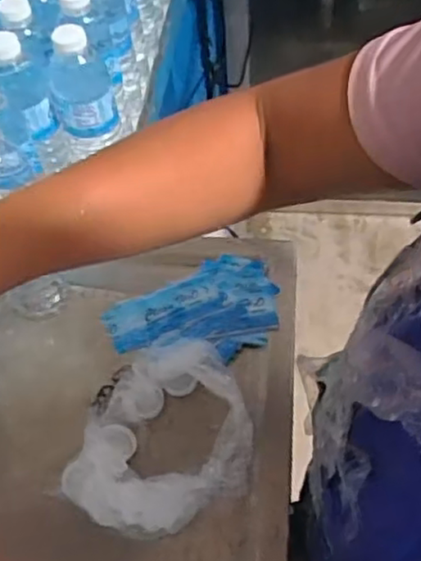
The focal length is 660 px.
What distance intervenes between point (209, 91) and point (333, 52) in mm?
1232

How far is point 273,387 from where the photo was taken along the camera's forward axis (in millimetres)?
590

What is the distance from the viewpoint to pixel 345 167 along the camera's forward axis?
1.329 ft

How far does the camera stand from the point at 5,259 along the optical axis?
13.67 inches

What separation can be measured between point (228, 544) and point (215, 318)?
19.8 centimetres

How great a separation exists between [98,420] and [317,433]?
0.626 feet

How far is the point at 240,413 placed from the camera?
1.825 ft

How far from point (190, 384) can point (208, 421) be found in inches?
1.42

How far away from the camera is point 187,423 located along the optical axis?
57.7cm

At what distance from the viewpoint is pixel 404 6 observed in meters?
2.487

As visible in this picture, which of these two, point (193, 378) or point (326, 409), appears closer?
point (326, 409)

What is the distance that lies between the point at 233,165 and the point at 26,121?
0.327m

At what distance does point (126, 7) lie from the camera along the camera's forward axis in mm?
798

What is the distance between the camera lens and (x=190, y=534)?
520mm

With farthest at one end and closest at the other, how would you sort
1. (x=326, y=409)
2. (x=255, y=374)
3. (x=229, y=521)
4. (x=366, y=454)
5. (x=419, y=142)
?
(x=255, y=374) → (x=229, y=521) → (x=326, y=409) → (x=366, y=454) → (x=419, y=142)

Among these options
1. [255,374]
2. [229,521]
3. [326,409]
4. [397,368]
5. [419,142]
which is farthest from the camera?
[255,374]

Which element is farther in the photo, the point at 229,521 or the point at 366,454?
the point at 229,521

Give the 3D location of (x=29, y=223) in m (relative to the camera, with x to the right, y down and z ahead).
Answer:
(-0.096, -0.030, 0.352)

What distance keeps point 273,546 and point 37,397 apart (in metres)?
0.239

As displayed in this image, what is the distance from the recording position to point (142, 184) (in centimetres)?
38.8

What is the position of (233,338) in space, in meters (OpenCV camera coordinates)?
(0.022, 0.054, 0.606)

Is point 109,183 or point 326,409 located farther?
point 326,409

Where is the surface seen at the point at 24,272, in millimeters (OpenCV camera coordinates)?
(-100, -5, 359)
